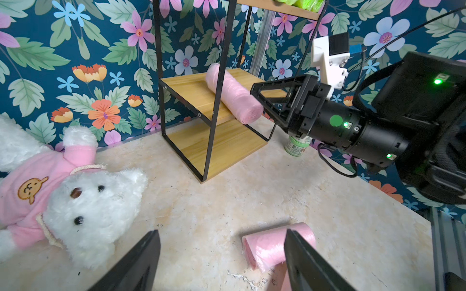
For a straight-on approach to the pink roll at x=264, y=244, what lateral and vertical repositioning does the gripper need first? In inches, please. Right 2.8 inches / down 7.4 inches
For a straight-on approach to the teal sticker, what lateral and vertical repositioning does the gripper need first? In inches, please. Right 5.4 inches / up 1.0 inches
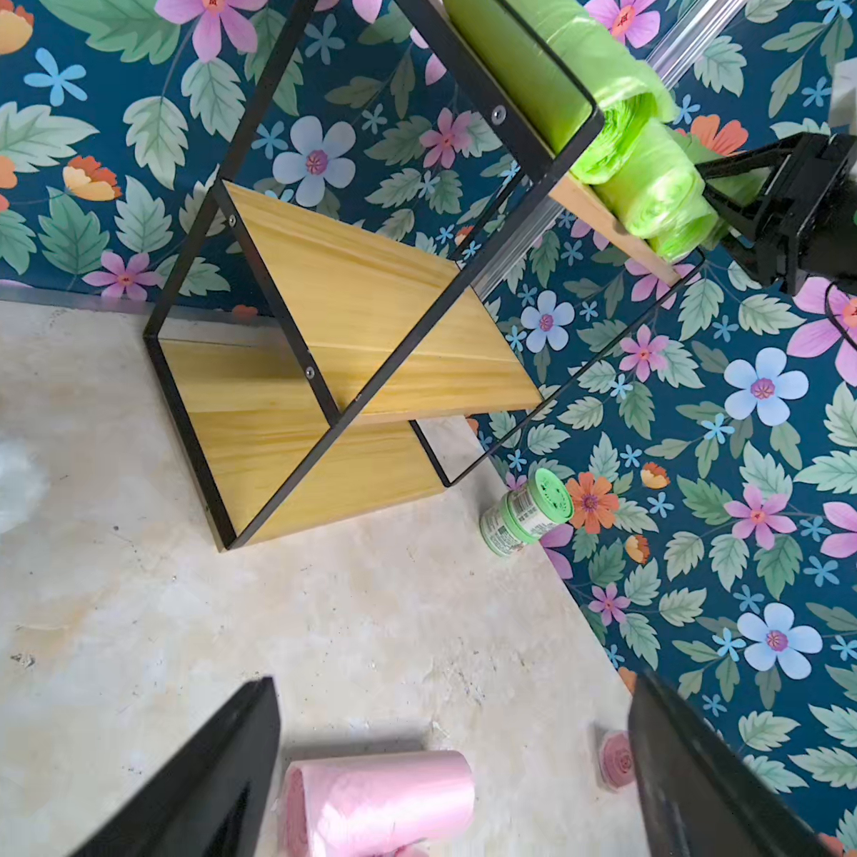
For a straight-on approach to the pink roll at x=365, y=805, what lateral and vertical repositioning does the gripper need first? In inches, please. Left 2.5 inches / down 9.8 inches
For a straight-on approach to the green roll at x=645, y=194, what lateral and vertical repositioning does the gripper need first? In inches, please. Right 4.0 inches / up 3.1 inches
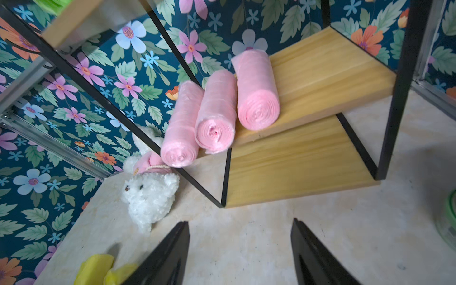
For a straight-on approach to the outermost pink roll at x=258, y=104, what lateral and vertical repositioning does the gripper need first? In inches, please. Right 0.8 inches / up 1.7 inches
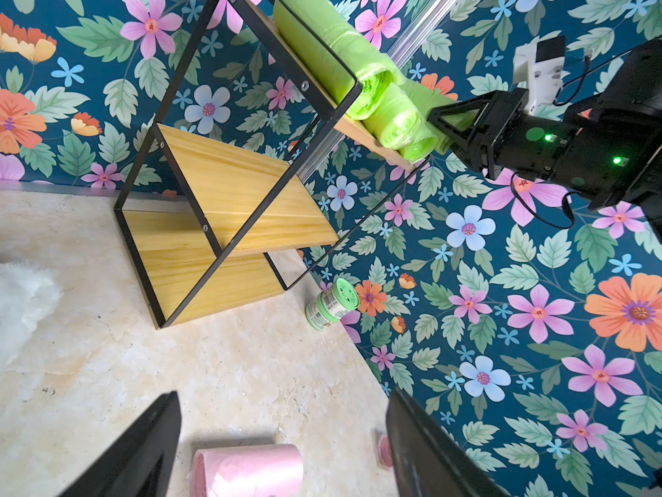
For a straight-on approach to the pink roll at x=242, y=471, what lateral and vertical repositioning does the gripper need first? In inches, please. Left 2.1 inches / down 10.4 inches
